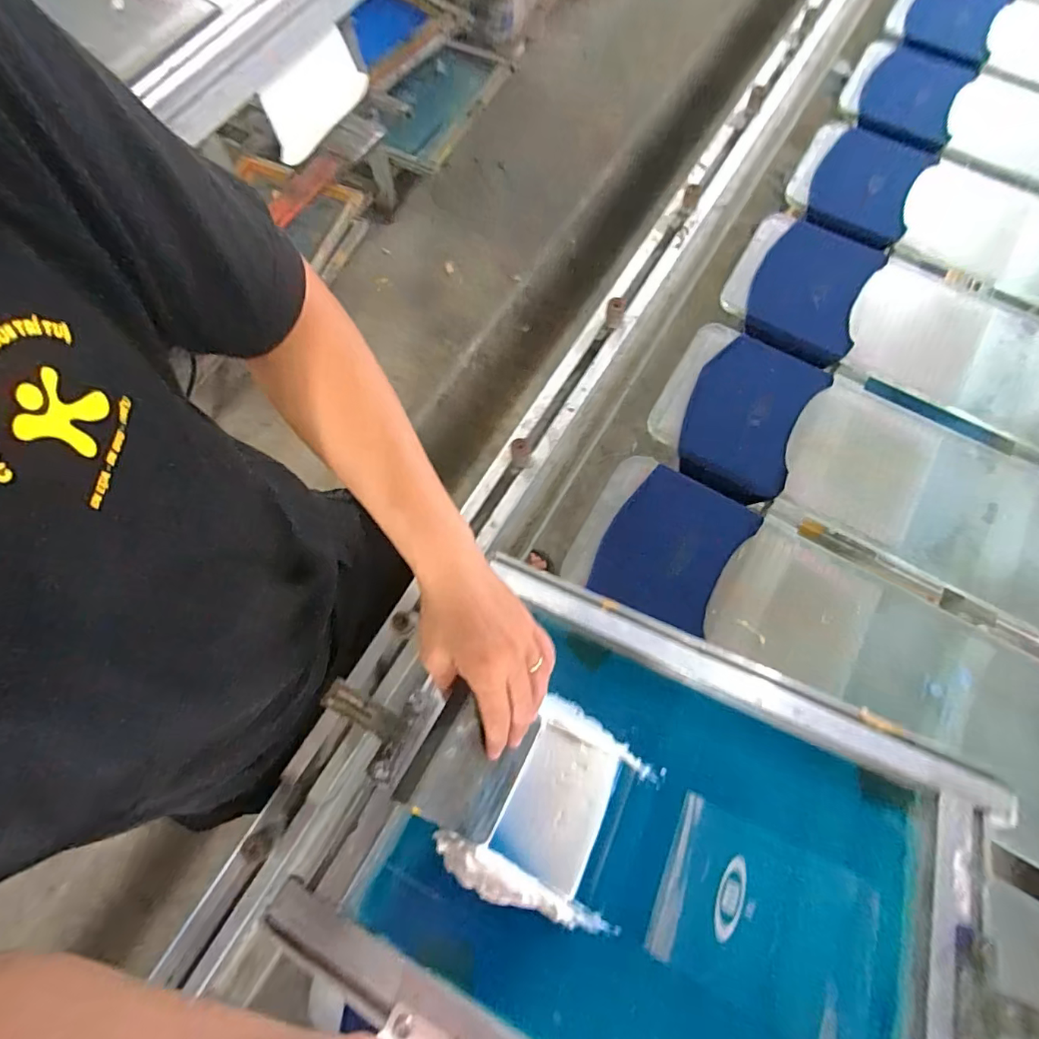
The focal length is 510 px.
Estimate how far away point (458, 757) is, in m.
0.41
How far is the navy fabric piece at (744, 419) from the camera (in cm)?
65.6
